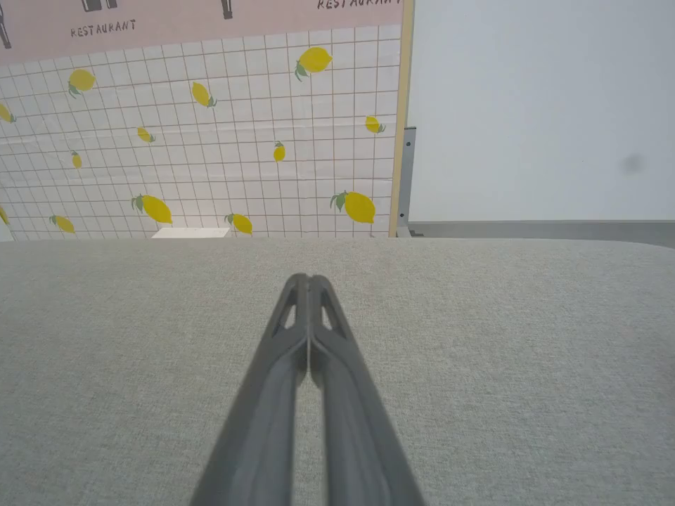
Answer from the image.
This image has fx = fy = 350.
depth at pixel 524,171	42 in
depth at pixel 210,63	31 in
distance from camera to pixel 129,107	33 in
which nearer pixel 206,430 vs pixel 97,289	pixel 206,430
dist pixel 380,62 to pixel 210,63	16 in
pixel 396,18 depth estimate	29 in
